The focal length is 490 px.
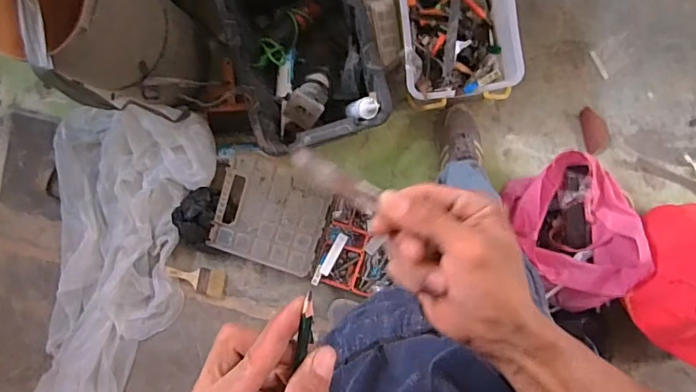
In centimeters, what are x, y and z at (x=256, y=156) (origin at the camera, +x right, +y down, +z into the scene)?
(-25.3, -10.5, 130.7)

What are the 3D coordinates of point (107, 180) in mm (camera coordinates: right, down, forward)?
(-688, -45, 1337)

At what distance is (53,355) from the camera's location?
1.36 metres

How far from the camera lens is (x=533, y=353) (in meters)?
0.32

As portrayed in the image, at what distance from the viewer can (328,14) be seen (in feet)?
4.21

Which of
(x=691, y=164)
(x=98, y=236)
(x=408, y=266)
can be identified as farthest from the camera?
(x=98, y=236)

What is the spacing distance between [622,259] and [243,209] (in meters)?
0.93

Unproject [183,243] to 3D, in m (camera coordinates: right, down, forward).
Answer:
(-0.474, 0.138, 1.351)

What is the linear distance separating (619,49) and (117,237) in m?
1.43

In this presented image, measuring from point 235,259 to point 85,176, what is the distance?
490 millimetres

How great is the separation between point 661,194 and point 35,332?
176.4cm

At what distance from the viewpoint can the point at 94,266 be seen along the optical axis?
54.34 inches

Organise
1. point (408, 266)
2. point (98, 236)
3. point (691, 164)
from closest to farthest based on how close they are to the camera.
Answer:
point (408, 266), point (691, 164), point (98, 236)

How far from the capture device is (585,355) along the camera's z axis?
331 millimetres

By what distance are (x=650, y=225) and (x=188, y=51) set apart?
3.741 ft

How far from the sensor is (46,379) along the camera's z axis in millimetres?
1349

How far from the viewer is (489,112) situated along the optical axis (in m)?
1.29

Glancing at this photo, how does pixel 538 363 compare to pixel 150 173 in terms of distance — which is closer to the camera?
pixel 538 363

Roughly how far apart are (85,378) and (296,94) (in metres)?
1.01

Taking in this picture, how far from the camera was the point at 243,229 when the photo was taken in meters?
1.33

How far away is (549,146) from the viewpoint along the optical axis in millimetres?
1280

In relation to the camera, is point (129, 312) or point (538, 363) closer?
point (538, 363)
